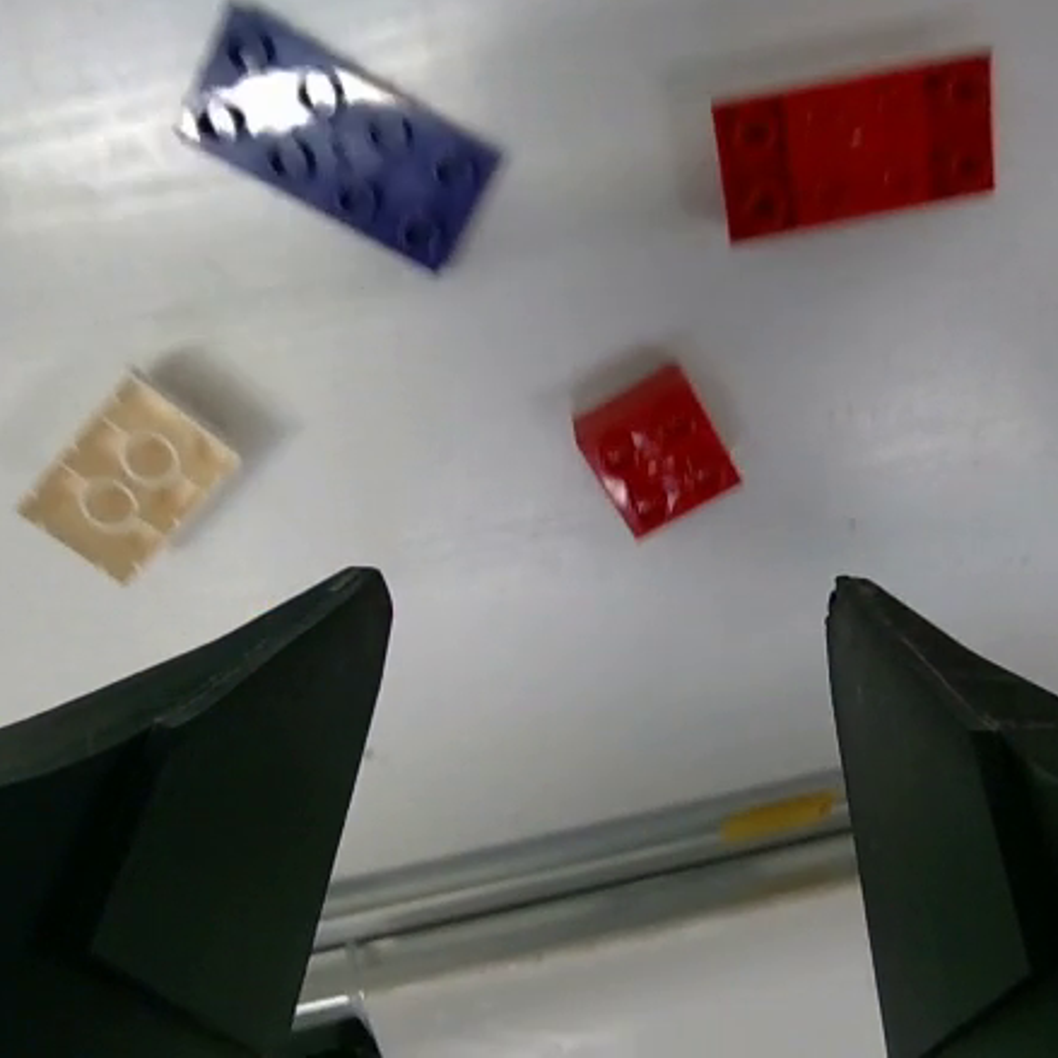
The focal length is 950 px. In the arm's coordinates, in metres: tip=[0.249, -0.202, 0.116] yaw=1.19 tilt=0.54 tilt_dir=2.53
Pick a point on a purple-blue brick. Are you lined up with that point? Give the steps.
Purple-blue brick: at (278, 104)
Spot straight below the gripper: (557, 412)
Error right in the picture ≈ -0.060 m
Error up in the picture ≈ 0.074 m
Picture right, in the arm's axes = (cos(yaw), sin(yaw)) = (cos(1.19), sin(1.19)) = (0.372, 0.928)
Picture up, in the arm's axes = (-sin(yaw), cos(yaw)) = (-0.928, 0.372)
Move = error right × picture right + error up × picture up = -0.060 × (0.372, 0.928) + 0.074 × (-0.928, 0.372) = (-0.091, -0.028) m
New position = tip + move = (0.249, -0.202) + (-0.091, -0.028) = (0.158, -0.230) m
Distance to move = √((-0.091)² + (-0.028)²) = 0.095 m
Lined up (within 0.02 m)? 0.095 ≥ 0.02, so no
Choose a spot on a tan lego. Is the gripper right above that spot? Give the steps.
Tan lego: at (143, 466)
Spot straight below the gripper: (557, 412)
Error right in the picture ≈ -0.097 m
Error up in the picture ≈ -0.004 m
Picture right, in the arm's axes = (cos(yaw), sin(yaw)) = (cos(1.19), sin(1.19)) = (0.372, 0.928)
Picture up, in the arm's axes = (-sin(yaw), cos(yaw)) = (-0.928, 0.372)
Move = error right × picture right + error up × picture up = -0.097 × (0.372, 0.928) + (-0.004) × (-0.928, 0.372) = (-0.032, -0.092) m
New position = tip + move = (0.249, -0.202) + (-0.032, -0.092) = (0.217, -0.294) m
Distance to move = √((-0.032)² + (-0.092)²) = 0.097 m
Lined up (within 0.02 m)? 0.097 ≥ 0.02, so no
